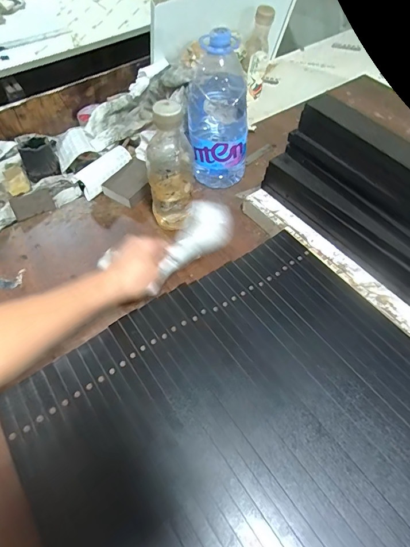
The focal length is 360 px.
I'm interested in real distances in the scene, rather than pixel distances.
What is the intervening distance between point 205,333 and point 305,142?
1.007 ft

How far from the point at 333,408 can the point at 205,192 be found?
1.447 ft

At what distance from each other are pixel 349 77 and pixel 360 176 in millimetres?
559

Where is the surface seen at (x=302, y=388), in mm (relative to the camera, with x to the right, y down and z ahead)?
(117, 138, 426)

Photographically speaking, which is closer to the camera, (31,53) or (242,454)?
(242,454)

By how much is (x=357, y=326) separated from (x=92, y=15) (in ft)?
4.098

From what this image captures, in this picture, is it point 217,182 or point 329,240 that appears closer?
point 329,240

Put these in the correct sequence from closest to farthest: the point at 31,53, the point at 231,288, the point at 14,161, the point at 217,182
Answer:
the point at 231,288, the point at 217,182, the point at 14,161, the point at 31,53

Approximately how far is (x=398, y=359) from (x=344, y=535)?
20.4 cm

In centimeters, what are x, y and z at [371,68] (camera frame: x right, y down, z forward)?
(42.7, -52.7, 91.3)

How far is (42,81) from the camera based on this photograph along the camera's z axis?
3.510 ft

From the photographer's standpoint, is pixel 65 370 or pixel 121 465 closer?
pixel 121 465

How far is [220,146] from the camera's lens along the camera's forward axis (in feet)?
1.996

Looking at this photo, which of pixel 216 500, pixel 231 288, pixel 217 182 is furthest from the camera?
pixel 217 182

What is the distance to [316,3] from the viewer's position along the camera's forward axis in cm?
113.1

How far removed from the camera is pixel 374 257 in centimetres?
50.8

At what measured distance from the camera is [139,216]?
64.5 centimetres

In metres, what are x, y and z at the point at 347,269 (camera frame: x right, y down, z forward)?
(0.209, -0.006, 0.521)

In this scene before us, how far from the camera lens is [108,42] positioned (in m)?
1.068

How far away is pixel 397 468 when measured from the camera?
373mm

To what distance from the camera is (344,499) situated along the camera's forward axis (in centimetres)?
35.7

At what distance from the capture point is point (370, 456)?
38.2cm

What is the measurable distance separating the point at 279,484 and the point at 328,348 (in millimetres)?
170
